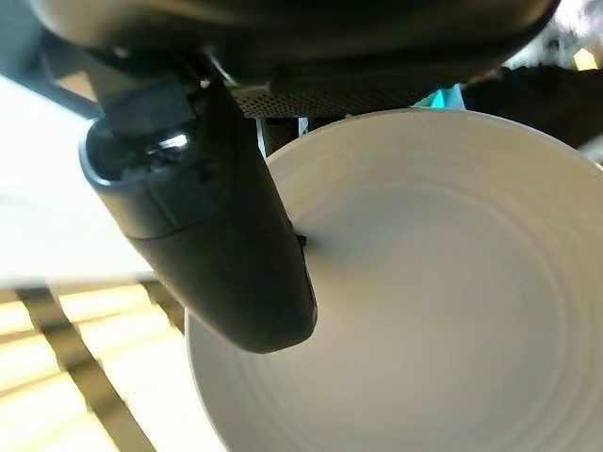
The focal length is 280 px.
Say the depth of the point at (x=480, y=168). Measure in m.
0.106 m
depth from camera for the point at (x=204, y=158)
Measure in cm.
5.0 cm
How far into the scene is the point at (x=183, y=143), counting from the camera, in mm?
51 mm
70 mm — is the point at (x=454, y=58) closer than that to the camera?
yep
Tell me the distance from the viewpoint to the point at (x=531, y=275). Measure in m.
0.119 m
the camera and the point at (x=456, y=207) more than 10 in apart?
nope
